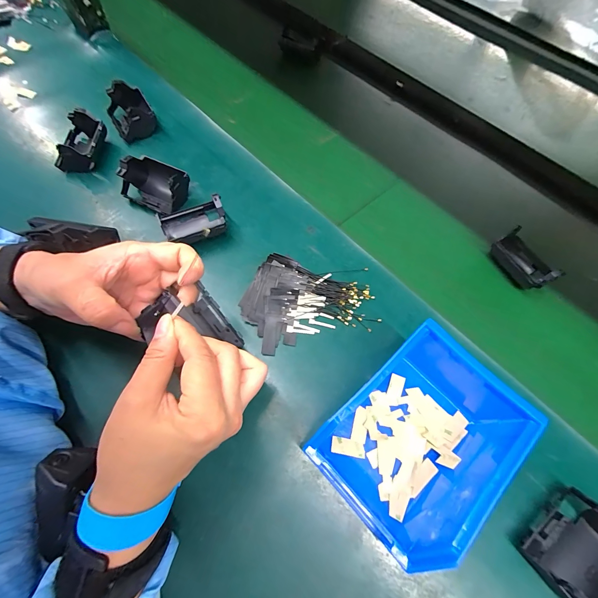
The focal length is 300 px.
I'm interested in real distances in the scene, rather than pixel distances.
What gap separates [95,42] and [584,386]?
832mm

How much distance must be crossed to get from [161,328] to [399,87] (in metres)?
0.583

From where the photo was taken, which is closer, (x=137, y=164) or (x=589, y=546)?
(x=589, y=546)

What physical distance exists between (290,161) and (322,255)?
0.186 metres

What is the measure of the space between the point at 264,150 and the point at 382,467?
43.1cm

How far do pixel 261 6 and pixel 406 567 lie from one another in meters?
0.918

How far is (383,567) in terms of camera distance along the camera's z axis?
231mm

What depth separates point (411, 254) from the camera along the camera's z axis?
1.249ft

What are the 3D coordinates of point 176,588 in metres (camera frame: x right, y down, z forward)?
(-0.091, 0.215, 0.222)

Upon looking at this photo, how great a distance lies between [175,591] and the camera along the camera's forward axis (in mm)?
222

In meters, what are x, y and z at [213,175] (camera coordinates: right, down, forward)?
(-0.113, -0.163, 0.393)

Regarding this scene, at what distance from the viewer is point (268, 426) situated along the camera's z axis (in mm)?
275

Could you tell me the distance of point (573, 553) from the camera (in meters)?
0.232

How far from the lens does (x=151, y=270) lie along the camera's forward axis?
221 mm

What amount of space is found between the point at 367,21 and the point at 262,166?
0.506m

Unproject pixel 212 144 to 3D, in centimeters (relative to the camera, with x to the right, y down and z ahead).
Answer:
(-12.0, -21.4, 41.5)

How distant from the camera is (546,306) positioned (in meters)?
0.348

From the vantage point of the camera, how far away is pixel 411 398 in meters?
0.278

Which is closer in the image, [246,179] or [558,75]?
[246,179]

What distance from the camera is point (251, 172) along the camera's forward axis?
0.392m

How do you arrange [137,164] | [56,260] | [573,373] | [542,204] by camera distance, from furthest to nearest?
[542,204]
[137,164]
[573,373]
[56,260]

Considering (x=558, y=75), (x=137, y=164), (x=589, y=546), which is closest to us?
(x=589, y=546)

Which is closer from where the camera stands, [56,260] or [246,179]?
[56,260]
